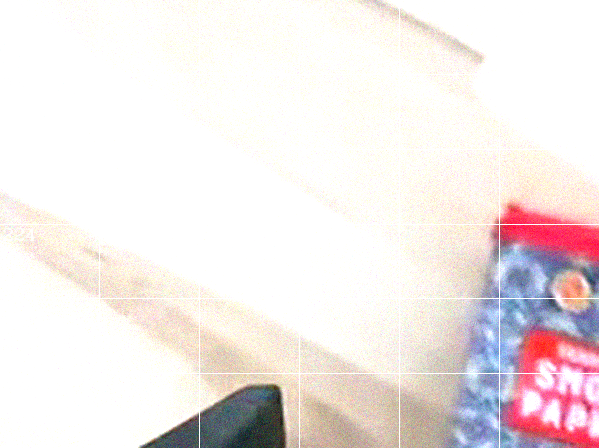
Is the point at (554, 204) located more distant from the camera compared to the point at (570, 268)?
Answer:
yes
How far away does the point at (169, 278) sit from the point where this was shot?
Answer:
The camera depth at the point at (169, 278) is 246 millimetres.
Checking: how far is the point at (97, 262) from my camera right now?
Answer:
The point at (97, 262) is at a depth of 252 millimetres.
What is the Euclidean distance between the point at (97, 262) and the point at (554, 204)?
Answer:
The distance separating the point at (97, 262) and the point at (554, 204) is roughly 125 millimetres.
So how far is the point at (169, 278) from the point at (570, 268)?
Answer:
The vector from the point at (169, 278) to the point at (570, 268) has a length of 115 millimetres.
